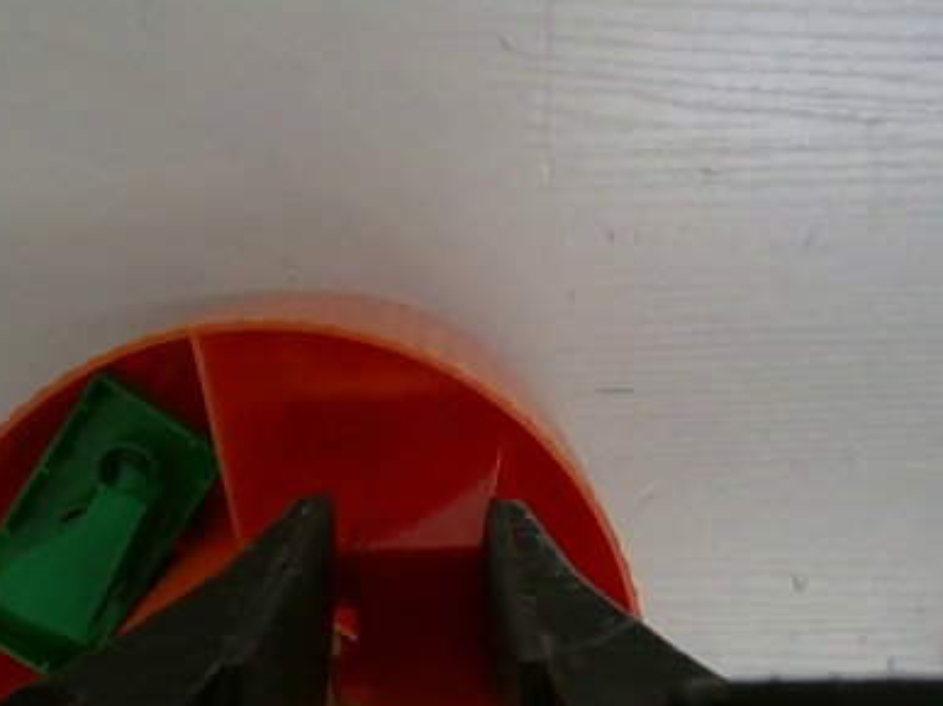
### In the camera's image, would moving the green brick seen at (86,524) straight to the left head it toward the dark red brick seen at (417,646)?
no

### If a finger tracing straight across the picture must touch the green brick seen at (86,524) before the dark red brick seen at (417,646), does it start from the right or left?
left

### If fog creeps into the image from the top edge, which of the green brick seen at (86,524) or the dark red brick seen at (417,646) is swallowed first?
the green brick

### In top-left-origin pixel coordinates, would checking whether the y of the dark red brick seen at (417,646) is below the y of the green brick seen at (86,524) numerically return true?
no

